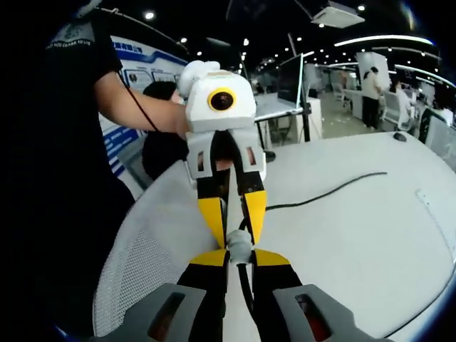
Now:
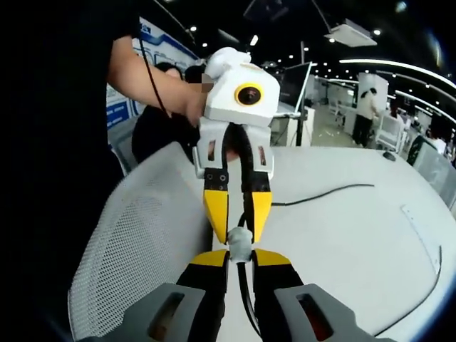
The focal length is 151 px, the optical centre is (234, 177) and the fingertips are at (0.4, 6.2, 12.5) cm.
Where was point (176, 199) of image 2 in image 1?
[189, 210]
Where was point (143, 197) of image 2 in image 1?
[157, 212]
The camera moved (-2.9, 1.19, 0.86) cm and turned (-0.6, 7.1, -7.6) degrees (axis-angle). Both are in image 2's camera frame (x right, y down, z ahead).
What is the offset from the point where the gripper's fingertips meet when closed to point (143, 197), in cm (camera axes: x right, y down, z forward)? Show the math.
Same point in image 1: (157, 212)
Lens distortion: too large to triangulate
Depth by eye ≈ 22.2 cm
Right of the camera ≈ -15.5 cm
Down from the camera ≈ 3.4 cm
Offset = (right, down, depth) − fingertips = (-15.5, 3.4, 22.2) − (0.4, 6.2, 12.5) = (-15.9, -2.8, 9.7) cm
Would closing now pinch that exact spot? no
